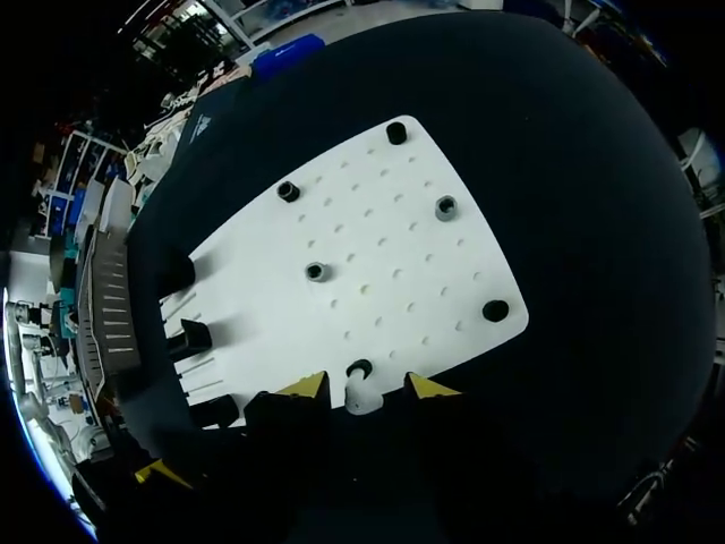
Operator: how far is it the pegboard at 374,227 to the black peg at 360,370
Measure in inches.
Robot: 3.2
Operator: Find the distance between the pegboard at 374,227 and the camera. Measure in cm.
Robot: 13.5
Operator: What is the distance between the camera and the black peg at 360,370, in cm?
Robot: 12.2
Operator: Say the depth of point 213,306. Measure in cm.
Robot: 16.4
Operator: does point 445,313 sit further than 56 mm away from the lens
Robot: Yes
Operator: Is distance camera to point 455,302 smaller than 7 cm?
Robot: No
